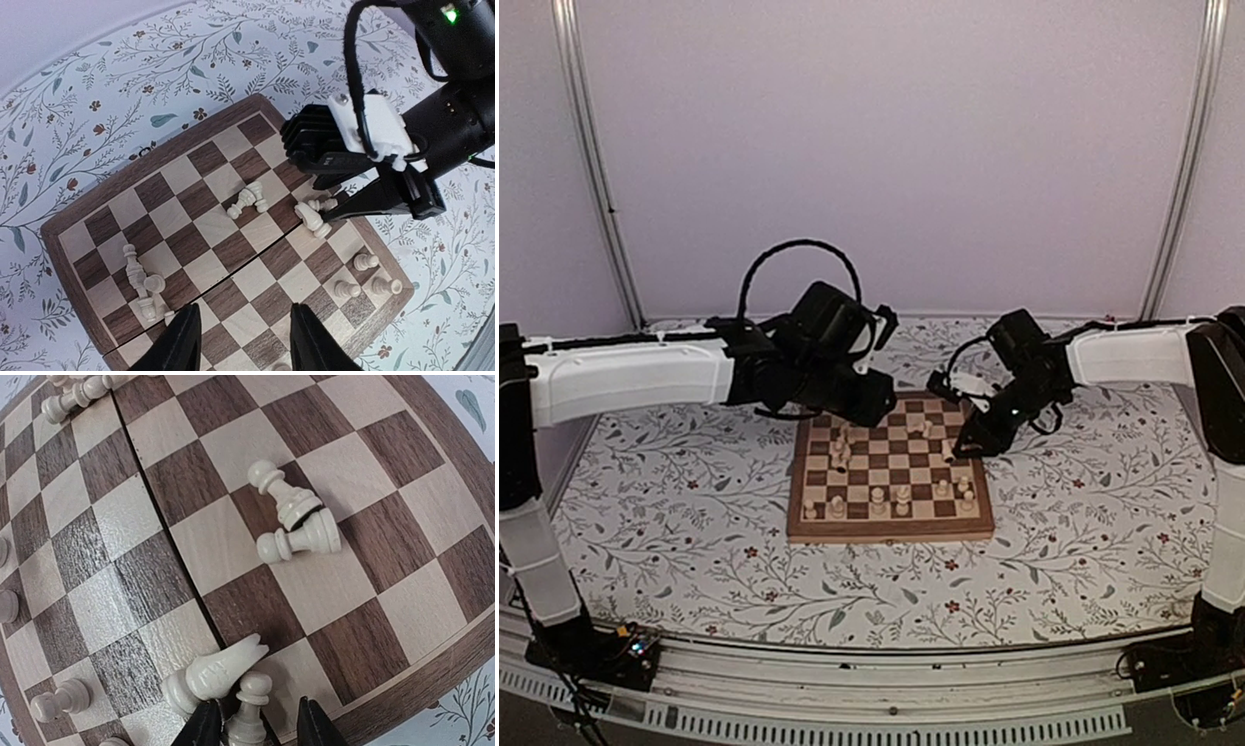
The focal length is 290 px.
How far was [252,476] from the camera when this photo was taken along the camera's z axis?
0.331 feet

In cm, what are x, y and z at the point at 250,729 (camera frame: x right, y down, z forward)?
(0.1, 5.9, 9.0)

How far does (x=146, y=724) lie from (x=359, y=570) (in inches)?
4.13

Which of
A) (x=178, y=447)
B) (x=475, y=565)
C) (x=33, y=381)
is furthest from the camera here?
(x=33, y=381)

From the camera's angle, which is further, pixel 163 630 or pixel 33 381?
pixel 33 381

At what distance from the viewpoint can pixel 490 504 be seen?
0.316ft

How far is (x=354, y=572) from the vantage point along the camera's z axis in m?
0.101

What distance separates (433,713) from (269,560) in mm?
112

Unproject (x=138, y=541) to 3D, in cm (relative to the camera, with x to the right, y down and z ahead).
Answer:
(-4.5, -0.8, 11.5)

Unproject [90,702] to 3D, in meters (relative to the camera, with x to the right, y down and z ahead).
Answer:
(-0.072, 0.064, 0.110)

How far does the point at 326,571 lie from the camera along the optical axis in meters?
0.103

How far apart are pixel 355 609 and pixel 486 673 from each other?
0.093 meters

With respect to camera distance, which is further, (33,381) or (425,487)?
(33,381)

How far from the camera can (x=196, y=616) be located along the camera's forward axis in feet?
0.352

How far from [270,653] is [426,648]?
2.35 inches

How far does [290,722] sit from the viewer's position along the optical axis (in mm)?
96

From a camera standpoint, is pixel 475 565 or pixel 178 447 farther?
pixel 178 447

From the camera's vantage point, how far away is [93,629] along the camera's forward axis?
0.113 meters

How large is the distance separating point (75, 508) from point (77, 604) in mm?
45

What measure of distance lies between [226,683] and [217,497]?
6.9 cm

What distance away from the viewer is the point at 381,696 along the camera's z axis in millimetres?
93

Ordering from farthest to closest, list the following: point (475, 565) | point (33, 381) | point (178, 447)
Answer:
point (33, 381), point (178, 447), point (475, 565)

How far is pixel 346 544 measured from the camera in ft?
0.339
